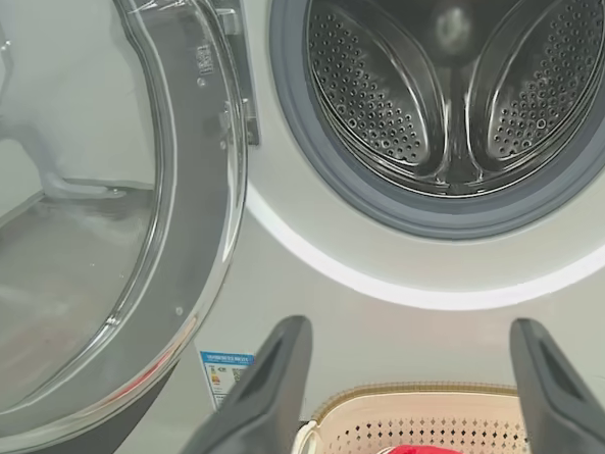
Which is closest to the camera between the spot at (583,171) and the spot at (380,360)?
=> The spot at (583,171)
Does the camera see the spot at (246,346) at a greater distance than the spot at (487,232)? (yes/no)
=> Yes
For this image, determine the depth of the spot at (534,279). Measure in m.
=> Roughly 0.494 meters
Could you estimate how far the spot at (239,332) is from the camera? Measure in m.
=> Roughly 0.621 meters
